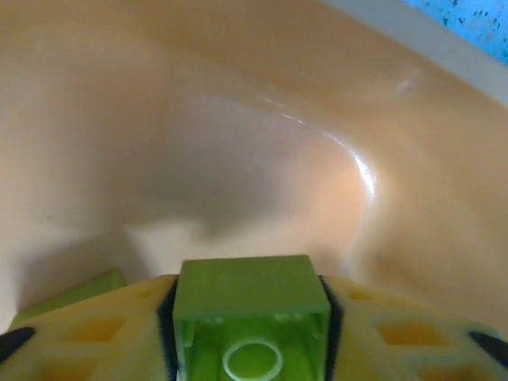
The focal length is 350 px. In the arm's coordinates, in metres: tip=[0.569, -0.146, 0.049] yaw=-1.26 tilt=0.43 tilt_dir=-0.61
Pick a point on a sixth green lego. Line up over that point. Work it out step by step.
Sixth green lego: at (251, 295)
Going straight down, the gripper lands at: (250, 293)
Offset right in the image ~ -0.005 m
Offset up in the image ~ 0.009 m
Image right, in the arm's axes = (cos(yaw), sin(yaw)) = (cos(-1.26), sin(-1.26)) = (0.306, -0.952)
Image up, in the arm's axes = (-sin(yaw), cos(yaw)) = (0.952, 0.306)
Move = offset right * image right + offset up * image up = -0.005 * (0.306, -0.952) + 0.009 * (0.952, 0.306) = (0.007, 0.008) m
Target = tip + move = (0.569, -0.146) + (0.007, 0.008) = (0.576, -0.138) m
Length of the move = sqrt(0.007**2 + 0.008**2) = 0.011 m
Already lined up (within 0.02 m)? 0.011 < 0.02, so yes
